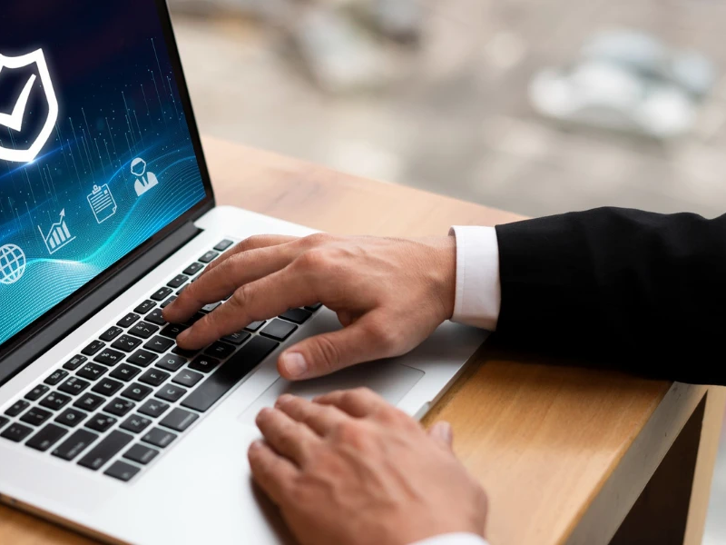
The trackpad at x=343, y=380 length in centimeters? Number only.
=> 11.3
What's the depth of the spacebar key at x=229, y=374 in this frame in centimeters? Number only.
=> 89.6
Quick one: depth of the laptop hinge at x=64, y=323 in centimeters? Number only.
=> 93.8
